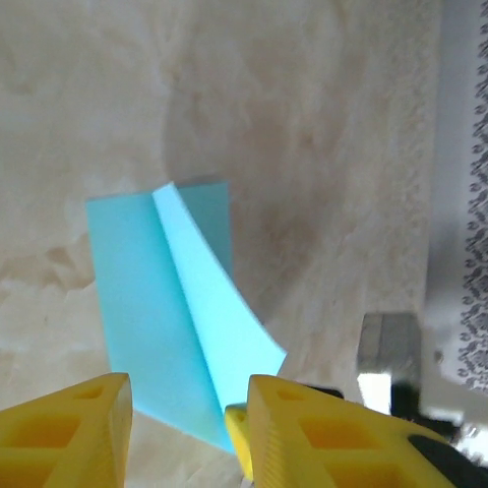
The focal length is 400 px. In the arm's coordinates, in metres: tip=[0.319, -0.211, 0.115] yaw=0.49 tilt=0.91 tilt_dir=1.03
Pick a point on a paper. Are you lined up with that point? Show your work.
Paper: at (183, 330)
Spot straight below the gripper: (7, 324)
Gap right in the picture ≈ 0.101 m
Gap up in the picture ≈ -0.020 m
Picture right, in the arm's axes = (cos(yaw), sin(yaw)) = (cos(0.49), sin(0.49)) = (0.882, 0.471)
Picture up, in the arm's axes = (-sin(yaw), cos(yaw)) = (-0.471, 0.882)
Move = gap right × picture right + gap up × picture up = 0.101 × (0.882, 0.471) + (-0.020) × (-0.471, 0.882) = (0.099, 0.030) m
Target = tip + move = (0.319, -0.211) + (0.099, 0.030) = (0.418, -0.181) m
Distance to move = √(0.099² + 0.030²) = 0.103 m
Lined up (within 0.02 m)? 0.103 ≥ 0.02, so no
